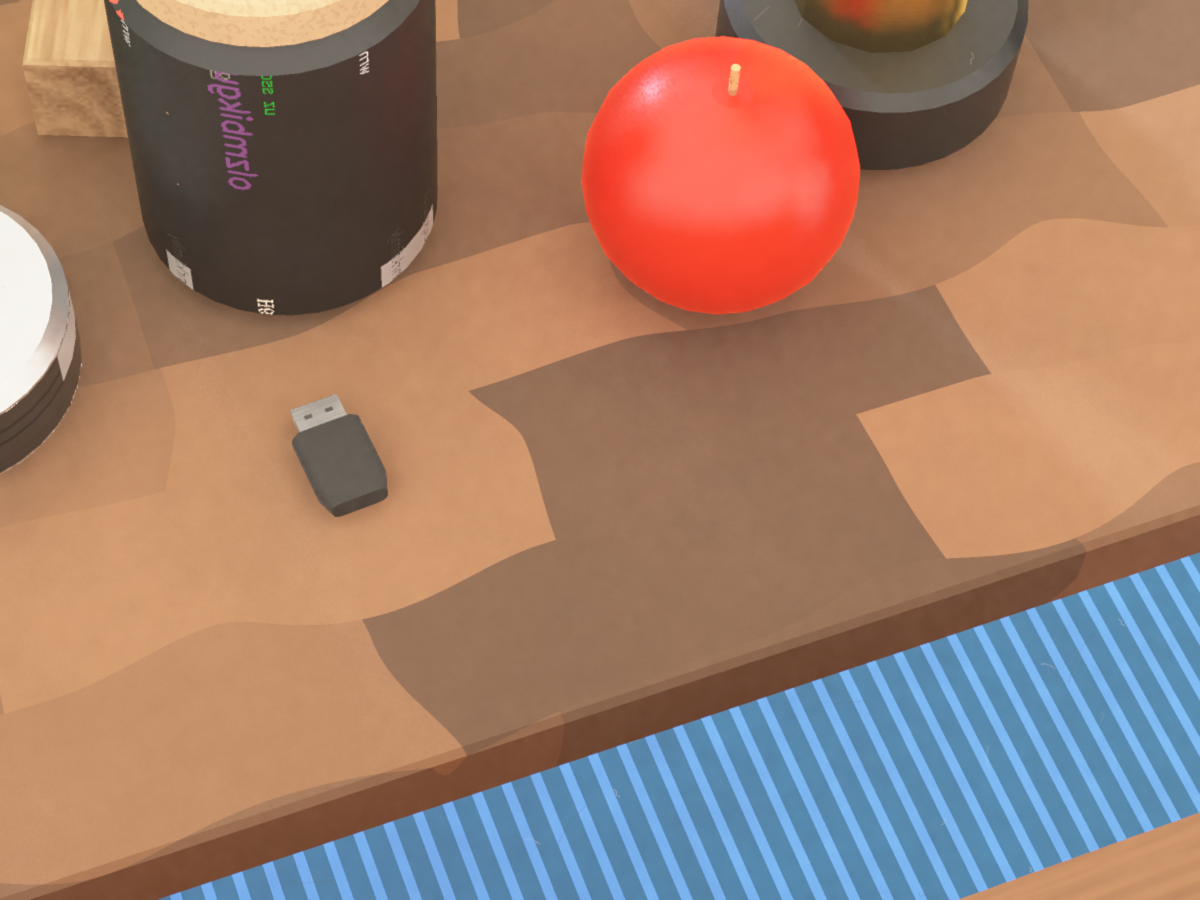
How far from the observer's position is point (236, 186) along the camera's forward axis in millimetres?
659

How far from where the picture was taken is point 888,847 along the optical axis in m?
1.59

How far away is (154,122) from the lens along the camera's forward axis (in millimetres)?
653

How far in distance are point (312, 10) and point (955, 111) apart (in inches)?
8.57

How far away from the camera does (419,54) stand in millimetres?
652

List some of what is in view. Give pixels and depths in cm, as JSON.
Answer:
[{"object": "plug", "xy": [338, 457], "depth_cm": 68.0}]

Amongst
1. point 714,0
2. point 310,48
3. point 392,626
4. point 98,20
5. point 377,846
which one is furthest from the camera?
point 377,846

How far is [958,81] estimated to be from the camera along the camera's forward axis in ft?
2.39

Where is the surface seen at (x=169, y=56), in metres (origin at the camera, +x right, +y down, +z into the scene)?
(-0.109, -0.100, 0.622)

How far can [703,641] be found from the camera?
66.5 cm

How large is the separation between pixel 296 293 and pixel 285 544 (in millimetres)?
75

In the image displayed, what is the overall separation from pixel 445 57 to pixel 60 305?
0.16 metres

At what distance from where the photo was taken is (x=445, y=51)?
0.77 meters

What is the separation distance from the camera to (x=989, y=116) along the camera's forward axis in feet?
2.48

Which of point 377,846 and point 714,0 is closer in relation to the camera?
point 714,0

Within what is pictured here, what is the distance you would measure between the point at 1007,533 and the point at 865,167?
0.13 m

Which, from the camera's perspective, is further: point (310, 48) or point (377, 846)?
point (377, 846)

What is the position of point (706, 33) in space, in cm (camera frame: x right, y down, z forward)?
(3.4, -13.2, 78.1)
